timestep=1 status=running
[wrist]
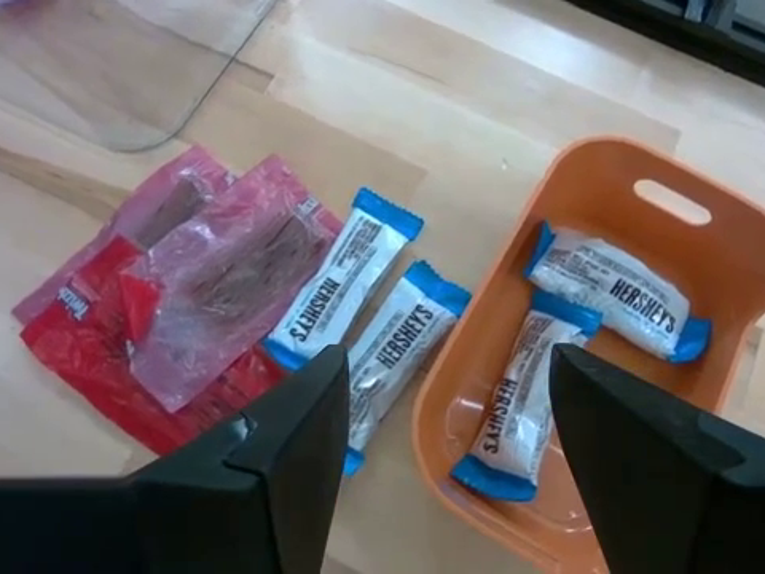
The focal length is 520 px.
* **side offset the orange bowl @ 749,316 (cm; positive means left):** -12.4
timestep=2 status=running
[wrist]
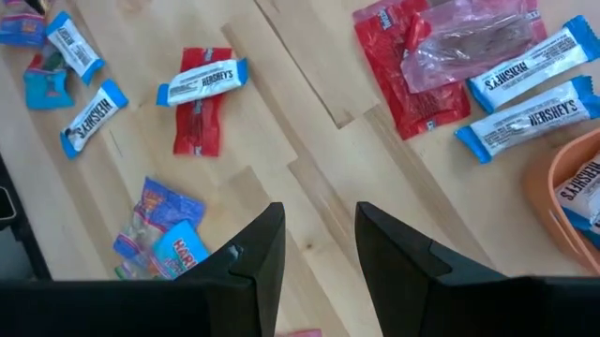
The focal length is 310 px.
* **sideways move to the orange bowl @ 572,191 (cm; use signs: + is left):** -17.8
